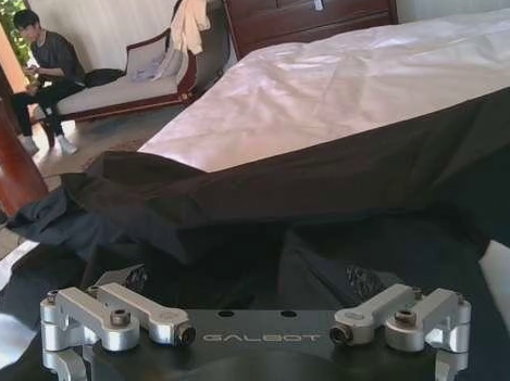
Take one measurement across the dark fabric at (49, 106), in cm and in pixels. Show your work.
True size ≈ 42.1 cm
Opposite edges: (44, 87), (58, 134)
Size in pixels = sqrt((58 - 44)^2 + (134 - 87)^2) = 49 px
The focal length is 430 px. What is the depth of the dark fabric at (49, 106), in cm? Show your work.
Distance from the camera = focal length * true size / size in pixels = 430 * 42.1 / 49 = 369.4 cm
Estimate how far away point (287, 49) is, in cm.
159.6
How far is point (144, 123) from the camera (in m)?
3.835
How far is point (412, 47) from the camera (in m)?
1.144
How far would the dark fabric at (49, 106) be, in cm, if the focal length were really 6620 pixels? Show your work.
Distance from the camera = focal length * true size / size in pixels = 6620 * 42.1 / 49 = 5687.8 cm
